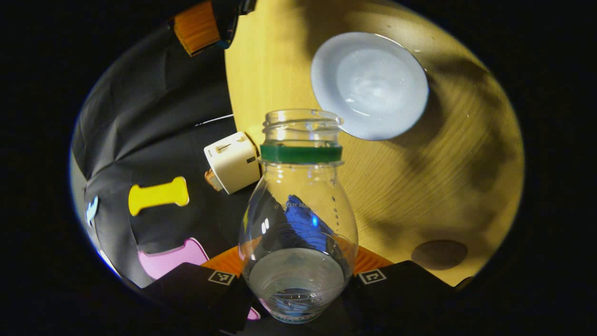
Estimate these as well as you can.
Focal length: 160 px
> Give the depth of point (211, 107) relative to the camera. No need to be exact.
58 centimeters
> Tell which is farther away: point (180, 221) or point (423, 156).
point (180, 221)
> What depth would a depth sensor at the camera report for point (189, 247)? No need to be exact.
31 centimeters
> Next: point (219, 220) or point (368, 198), which is closer to the camera?
point (368, 198)
> From the camera, how far is point (225, 165)? No need to be exact.
43 centimeters
